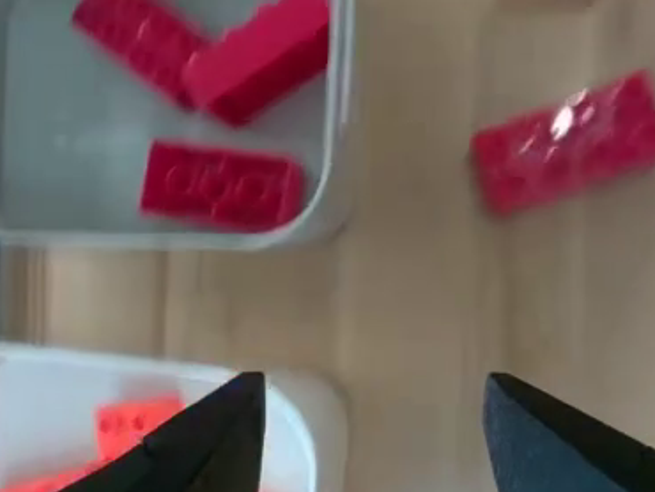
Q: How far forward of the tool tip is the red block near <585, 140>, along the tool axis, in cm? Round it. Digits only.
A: 11
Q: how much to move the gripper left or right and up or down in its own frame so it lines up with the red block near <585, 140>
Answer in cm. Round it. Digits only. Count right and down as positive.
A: [8, -4]
